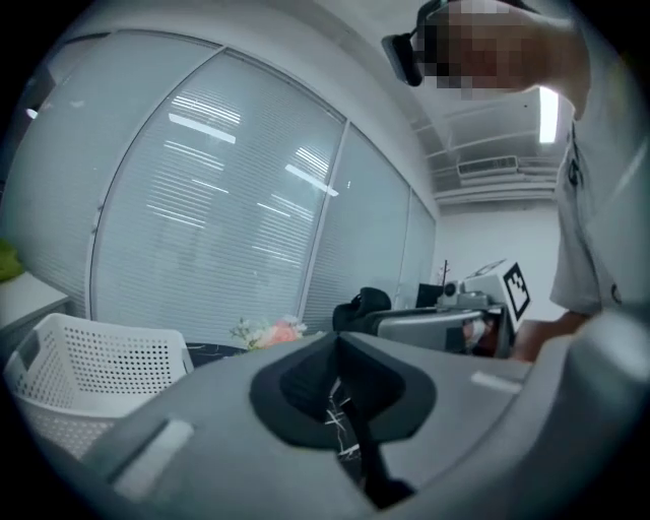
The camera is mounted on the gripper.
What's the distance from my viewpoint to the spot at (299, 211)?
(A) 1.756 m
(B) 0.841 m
B
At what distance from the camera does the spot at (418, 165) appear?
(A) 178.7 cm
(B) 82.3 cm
A
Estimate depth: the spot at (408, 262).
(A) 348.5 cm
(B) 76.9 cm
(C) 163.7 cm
C
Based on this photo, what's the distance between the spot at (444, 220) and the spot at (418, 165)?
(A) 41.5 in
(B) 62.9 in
A
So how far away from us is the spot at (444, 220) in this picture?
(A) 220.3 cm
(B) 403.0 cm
A
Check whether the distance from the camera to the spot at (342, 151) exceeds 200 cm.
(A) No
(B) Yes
A
